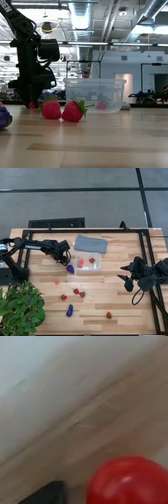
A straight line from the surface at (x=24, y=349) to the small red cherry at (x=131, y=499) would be 52 millimeters long.
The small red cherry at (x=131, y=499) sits 92 millimeters from the camera.
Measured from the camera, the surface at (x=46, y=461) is 105 millimeters away.
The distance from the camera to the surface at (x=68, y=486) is 106 millimeters.
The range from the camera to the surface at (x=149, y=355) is 101 millimeters.
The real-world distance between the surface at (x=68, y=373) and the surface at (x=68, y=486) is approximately 35 millimeters.
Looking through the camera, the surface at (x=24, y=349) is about 100 millimeters away.
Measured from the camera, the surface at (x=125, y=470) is 95 millimeters away.
